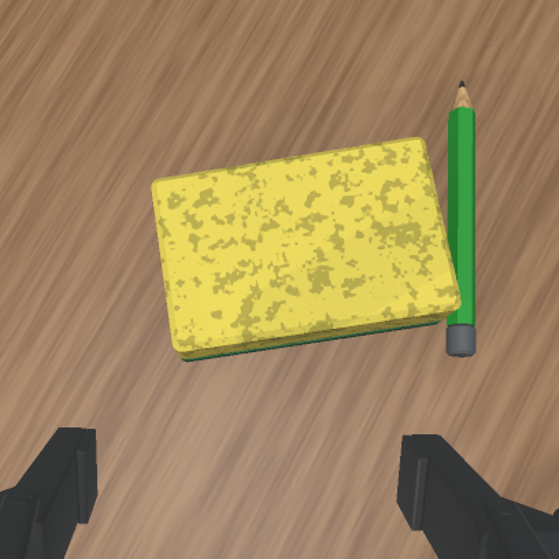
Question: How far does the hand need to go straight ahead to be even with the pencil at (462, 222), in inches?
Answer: 2.5in.

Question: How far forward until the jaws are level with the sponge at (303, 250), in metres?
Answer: 0.046m.

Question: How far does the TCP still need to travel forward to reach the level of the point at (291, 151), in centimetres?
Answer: 8.7cm.

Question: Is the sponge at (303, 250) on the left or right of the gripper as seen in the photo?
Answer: Right.

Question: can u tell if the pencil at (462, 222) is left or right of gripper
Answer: Right.

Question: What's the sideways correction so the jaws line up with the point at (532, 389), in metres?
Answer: 0.094m right.

